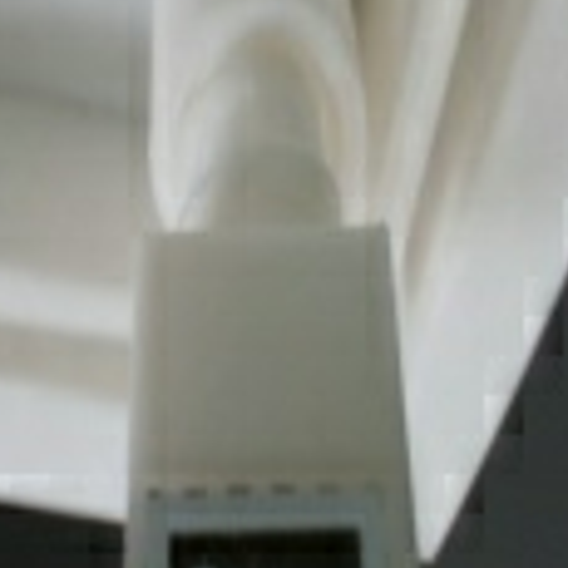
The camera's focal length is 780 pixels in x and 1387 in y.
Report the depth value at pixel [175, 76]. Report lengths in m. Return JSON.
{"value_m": 0.101}
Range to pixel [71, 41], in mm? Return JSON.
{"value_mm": 142}
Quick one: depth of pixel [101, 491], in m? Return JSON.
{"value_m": 0.148}
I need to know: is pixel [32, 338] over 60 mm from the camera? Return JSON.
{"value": true}
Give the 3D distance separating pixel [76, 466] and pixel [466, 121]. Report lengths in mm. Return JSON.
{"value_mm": 78}
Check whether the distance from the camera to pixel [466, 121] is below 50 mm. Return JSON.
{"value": false}
